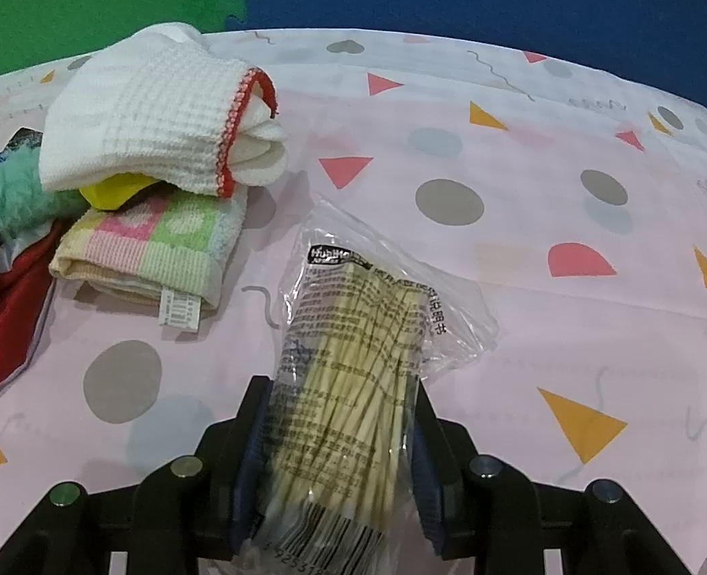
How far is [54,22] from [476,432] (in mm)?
562

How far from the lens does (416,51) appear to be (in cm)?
29.9

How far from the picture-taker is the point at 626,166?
217 mm

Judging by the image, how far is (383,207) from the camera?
0.179 metres

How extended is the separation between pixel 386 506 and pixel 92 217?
13.9 cm

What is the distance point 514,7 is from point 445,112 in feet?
0.612

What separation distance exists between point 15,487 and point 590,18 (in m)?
0.511

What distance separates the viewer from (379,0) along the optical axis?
31.4cm

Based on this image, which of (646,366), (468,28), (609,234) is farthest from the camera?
(468,28)

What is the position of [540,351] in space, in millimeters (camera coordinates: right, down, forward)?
(66, 23, 135)

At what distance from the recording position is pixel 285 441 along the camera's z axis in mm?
91

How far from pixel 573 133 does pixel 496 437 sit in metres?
0.216

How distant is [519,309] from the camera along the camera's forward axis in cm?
14.6

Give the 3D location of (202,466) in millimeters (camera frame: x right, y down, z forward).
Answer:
(-30, 36, 74)

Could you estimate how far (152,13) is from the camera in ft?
1.075

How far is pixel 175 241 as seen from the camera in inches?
5.24

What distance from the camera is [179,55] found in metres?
0.135

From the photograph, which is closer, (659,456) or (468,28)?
(659,456)

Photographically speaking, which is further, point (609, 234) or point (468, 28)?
point (468, 28)

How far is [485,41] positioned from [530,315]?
0.307m

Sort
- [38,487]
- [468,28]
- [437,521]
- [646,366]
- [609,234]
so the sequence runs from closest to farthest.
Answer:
[437,521] → [38,487] → [646,366] → [609,234] → [468,28]

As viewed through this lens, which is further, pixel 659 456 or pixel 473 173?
pixel 473 173

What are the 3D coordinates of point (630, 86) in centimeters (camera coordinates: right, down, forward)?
(27.7, -19.4, 30.8)
